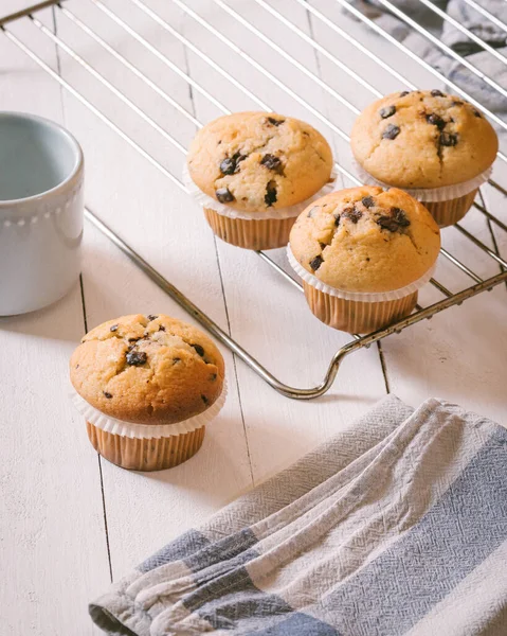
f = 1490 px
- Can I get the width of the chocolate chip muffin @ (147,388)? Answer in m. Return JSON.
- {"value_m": 0.070}
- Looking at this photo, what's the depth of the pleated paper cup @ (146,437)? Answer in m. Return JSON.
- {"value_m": 0.672}
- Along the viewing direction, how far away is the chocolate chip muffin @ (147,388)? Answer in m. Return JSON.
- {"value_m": 0.668}
